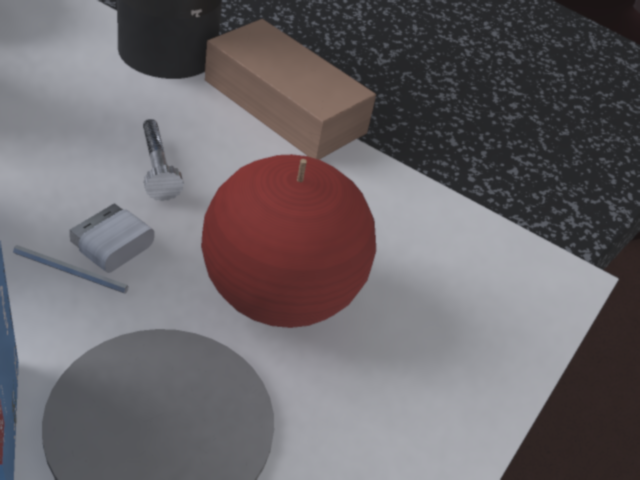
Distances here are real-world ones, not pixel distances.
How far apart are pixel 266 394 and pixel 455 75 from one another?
286 mm

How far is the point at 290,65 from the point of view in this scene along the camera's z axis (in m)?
0.488

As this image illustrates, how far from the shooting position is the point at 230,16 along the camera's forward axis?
57.0 centimetres

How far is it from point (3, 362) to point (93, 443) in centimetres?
5.2

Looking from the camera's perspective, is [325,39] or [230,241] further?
[325,39]

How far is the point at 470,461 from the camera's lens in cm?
35.5

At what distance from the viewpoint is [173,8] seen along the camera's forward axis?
476mm

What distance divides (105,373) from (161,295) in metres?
0.051

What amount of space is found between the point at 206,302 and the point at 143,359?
0.146 ft

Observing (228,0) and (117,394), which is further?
(228,0)

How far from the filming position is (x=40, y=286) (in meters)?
0.385

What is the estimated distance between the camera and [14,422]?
329 mm

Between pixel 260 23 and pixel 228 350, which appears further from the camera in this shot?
pixel 260 23

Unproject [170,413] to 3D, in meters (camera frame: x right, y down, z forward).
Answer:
(-0.059, 0.069, 0.345)

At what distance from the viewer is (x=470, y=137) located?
0.516m

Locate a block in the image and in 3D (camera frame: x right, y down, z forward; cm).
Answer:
[289, 88], at (-1.7, -8.2, 47.2)

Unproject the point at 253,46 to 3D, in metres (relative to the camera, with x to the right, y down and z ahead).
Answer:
(-0.038, -0.110, 0.496)

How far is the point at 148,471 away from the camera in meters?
0.326
